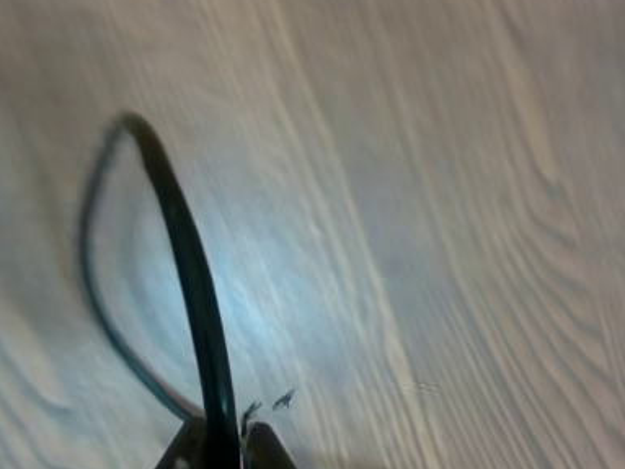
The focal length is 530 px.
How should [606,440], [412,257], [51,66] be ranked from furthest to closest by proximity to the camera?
[606,440]
[412,257]
[51,66]

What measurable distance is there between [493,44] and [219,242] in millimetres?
178

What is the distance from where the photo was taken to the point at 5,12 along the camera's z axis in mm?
202

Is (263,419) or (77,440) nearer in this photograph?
(77,440)

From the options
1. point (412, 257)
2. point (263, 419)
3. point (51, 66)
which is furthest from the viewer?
point (412, 257)

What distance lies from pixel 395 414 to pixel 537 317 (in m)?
0.102

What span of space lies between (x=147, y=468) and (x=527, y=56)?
0.288m

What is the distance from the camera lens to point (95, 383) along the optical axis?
22.6 centimetres

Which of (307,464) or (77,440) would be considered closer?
(77,440)

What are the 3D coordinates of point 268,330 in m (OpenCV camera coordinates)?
(-0.022, 0.047, 0.257)

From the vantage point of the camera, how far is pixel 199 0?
0.765 ft

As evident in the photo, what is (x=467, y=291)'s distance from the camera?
30.1cm

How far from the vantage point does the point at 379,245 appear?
0.911 feet

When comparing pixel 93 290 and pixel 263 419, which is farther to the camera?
pixel 263 419

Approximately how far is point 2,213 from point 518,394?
0.953 feet

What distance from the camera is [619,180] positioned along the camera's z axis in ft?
1.108

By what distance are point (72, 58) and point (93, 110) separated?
0.074 feet

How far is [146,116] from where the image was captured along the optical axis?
0.745ft

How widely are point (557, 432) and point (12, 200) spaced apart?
1.076ft

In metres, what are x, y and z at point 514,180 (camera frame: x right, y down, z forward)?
(0.108, -0.029, 0.308)

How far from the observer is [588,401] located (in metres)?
0.343

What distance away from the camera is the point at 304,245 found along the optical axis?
10.28 inches

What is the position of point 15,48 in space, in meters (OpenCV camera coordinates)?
(-0.121, -0.076, 0.204)
